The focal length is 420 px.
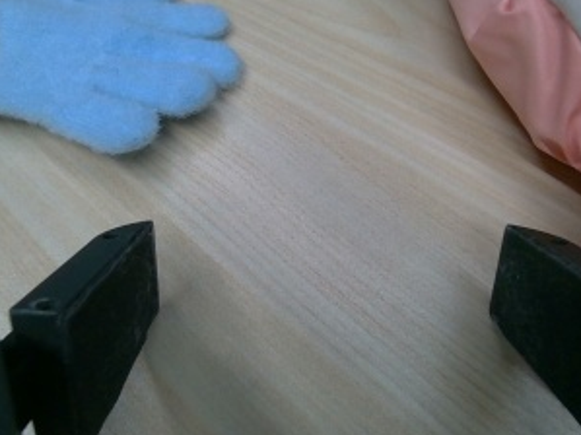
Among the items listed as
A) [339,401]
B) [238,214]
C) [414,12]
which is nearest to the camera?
[339,401]

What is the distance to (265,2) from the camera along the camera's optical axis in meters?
0.157

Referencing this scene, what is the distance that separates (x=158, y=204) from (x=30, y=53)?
0.064 meters

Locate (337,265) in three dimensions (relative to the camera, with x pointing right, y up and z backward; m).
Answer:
(0.012, -0.012, -0.108)

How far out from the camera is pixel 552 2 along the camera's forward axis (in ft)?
0.332

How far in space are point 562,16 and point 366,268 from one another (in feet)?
0.249

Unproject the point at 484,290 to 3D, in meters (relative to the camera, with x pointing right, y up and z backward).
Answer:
(0.048, -0.018, -0.106)

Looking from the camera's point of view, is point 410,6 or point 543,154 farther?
point 410,6

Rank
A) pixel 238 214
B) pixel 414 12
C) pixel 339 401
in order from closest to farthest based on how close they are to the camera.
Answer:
pixel 339 401, pixel 238 214, pixel 414 12

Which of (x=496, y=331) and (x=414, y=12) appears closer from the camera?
(x=496, y=331)

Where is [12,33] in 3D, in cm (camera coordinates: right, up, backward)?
(-8.7, 5.8, -12.9)

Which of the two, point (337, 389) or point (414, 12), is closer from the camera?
point (337, 389)

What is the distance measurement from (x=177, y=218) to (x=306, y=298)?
4.1 centimetres

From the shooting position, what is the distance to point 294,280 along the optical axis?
4.18 inches

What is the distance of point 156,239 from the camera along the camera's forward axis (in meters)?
0.111

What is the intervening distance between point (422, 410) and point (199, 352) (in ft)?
0.169

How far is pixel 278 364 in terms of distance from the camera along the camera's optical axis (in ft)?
0.317

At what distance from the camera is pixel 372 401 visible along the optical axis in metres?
0.093

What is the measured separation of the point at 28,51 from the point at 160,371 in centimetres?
10.5

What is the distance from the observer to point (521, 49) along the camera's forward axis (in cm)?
10.8

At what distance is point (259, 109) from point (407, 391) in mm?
89

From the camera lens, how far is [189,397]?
0.093 m

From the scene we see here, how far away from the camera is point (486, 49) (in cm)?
12.0
